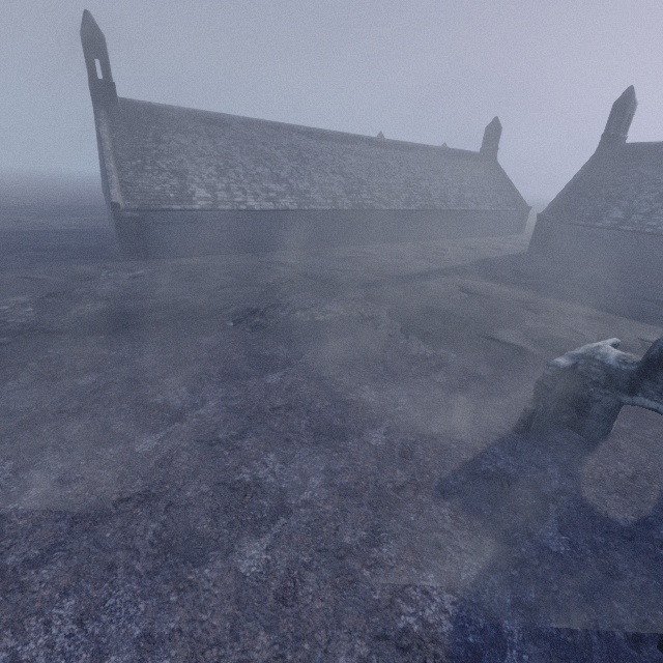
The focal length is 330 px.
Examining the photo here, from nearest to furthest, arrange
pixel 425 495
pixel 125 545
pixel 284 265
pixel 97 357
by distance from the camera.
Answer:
1. pixel 125 545
2. pixel 425 495
3. pixel 97 357
4. pixel 284 265

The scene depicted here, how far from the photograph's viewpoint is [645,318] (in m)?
15.2

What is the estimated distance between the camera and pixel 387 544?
507 centimetres

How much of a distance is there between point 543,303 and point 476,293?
3151 millimetres

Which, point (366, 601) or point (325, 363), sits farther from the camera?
point (325, 363)

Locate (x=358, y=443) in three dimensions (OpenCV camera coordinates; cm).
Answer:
(58, 236, 697)

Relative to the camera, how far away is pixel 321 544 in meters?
5.01

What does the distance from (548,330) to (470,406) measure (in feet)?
24.0

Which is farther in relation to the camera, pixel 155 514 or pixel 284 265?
pixel 284 265

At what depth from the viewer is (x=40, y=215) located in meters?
34.1

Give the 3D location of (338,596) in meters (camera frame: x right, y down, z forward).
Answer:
(0.09, 3.51, 4.40)

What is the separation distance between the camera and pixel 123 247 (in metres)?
19.3

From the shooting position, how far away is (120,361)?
9438mm

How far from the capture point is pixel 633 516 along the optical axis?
574cm

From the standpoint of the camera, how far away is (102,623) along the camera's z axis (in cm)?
400

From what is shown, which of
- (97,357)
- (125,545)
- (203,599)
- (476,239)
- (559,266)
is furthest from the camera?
(476,239)

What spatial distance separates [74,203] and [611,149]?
62803mm

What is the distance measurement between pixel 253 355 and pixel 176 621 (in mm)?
6691

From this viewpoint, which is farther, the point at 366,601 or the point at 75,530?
the point at 75,530

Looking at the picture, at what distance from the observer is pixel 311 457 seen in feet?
21.5

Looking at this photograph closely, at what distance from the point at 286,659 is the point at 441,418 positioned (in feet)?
17.8

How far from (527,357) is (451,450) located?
5900mm

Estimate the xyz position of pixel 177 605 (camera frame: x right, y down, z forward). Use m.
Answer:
(-1.95, 3.48, 4.21)
